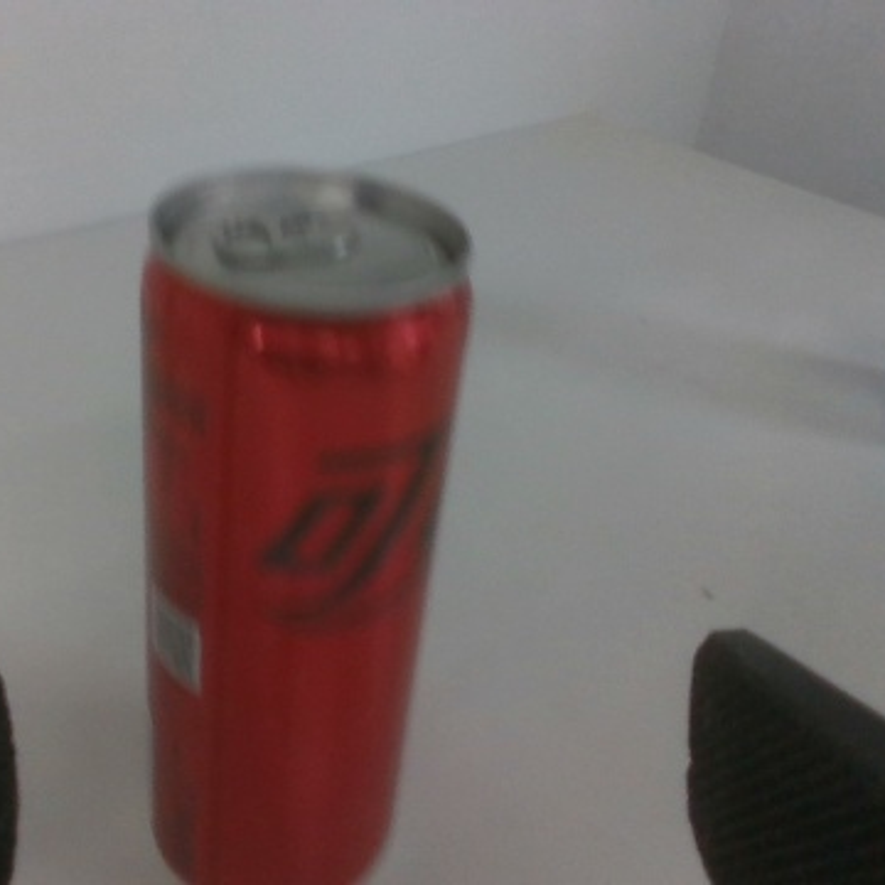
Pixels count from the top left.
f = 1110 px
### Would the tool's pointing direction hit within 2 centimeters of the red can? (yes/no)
no

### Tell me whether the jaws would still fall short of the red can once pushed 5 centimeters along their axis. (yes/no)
yes

